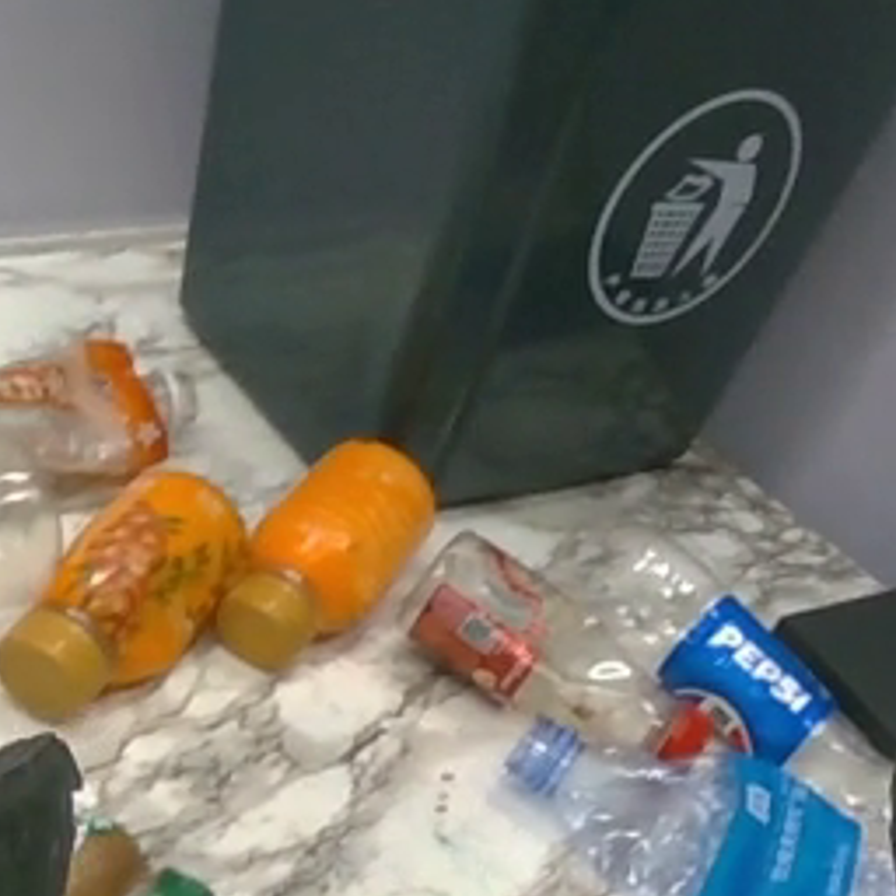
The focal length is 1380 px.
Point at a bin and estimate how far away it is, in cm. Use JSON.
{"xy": [575, 26], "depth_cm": 54.3}
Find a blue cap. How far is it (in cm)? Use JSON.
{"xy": [551, 743], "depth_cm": 58.8}
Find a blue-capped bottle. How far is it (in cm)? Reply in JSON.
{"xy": [722, 845], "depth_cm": 56.6}
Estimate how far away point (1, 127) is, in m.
0.77
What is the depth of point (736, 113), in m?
0.64
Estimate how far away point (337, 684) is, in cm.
61.3
